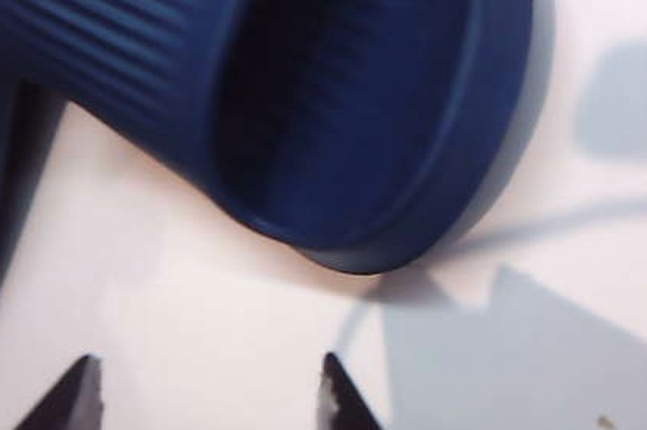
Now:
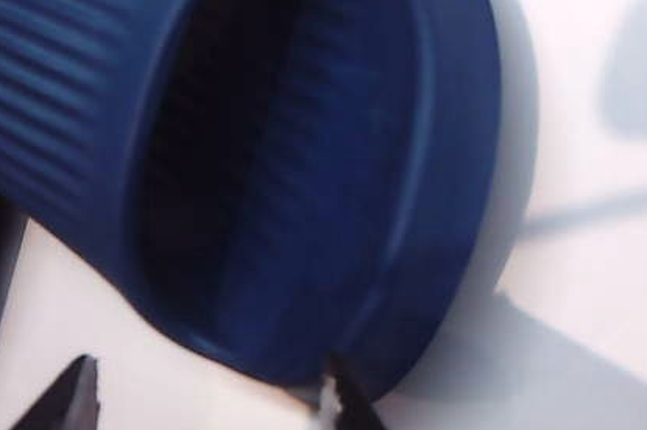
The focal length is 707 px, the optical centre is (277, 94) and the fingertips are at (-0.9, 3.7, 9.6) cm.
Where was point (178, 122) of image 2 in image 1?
[250, 39]
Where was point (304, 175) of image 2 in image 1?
[352, 90]
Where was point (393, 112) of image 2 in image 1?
[440, 37]
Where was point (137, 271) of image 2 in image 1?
[212, 159]
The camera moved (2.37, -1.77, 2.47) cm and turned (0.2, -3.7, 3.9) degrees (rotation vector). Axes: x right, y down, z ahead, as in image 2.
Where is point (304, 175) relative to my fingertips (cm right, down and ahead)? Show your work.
Same point in image 1: (352, 90)
Lens distortion: small
Corrected for the turn = (352, 90) rotated by (-0.2, 3.7, -3.9) degrees = (398, 86)
Disparity in x = 398 - 304 = 94 px
Pixels from centre = 398 - 277 = 121 px
Depth = (focal length · move right - pixels from centre · move ahead) / disparity = (707 · 2.37 - 121 · 2.47) / 94 = (1675.59 - 298.87) / 94 = 1376.72 / 94 = 14.6 cm
Right of the camera = (x - centre x) · depth / focal length = (304 - 277) · 14.6 / 707 = 0.6 cm
Down from the camera = (y - centre y) · depth / focal length = (175 - 94) · 14.6 / 707 = 1.7 cm
From the fingertips = (right, down, depth) - fingertips = (0.6, 1.7, 14.6) - (-0.9, 3.7, 9.6) = (1.5, -2.0, 5.0) cm
Is that point where the fingertips would close? no
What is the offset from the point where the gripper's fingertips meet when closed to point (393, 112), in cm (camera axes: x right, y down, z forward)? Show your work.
Same point in image 1: (440, 37)
Lens distortion: small
Corrected for the turn = (440, 37) rotated by (-0.2, 3.7, -3.9) degrees = (485, 26)
Disparity in x = 485 - 393 = 92 px
Pixels from centre = 485 - 277 = 208 px
Depth = (focal length · move right - pixels from centre · move ahead) / disparity = (707 · 2.37 - 208 · 2.47) / 92 = (1675.59 - 513.76) / 92 = 1161.83 / 92 = 12.6 cm
Right of the camera = (x - centre x) · depth / focal length = (393 - 277) · 12.6 / 707 = 2.1 cm
Down from the camera = (y - centre y) · depth / focal length = (112 - 94) · 12.6 / 707 = 0.3 cm
From the fingertips = (right, down, depth) - fingertips = (2.1, 0.3, 12.6) - (-0.9, 3.7, 9.6) = (3.0, -3.4, 3.0) cm
Is that point where the fingertips would close? no
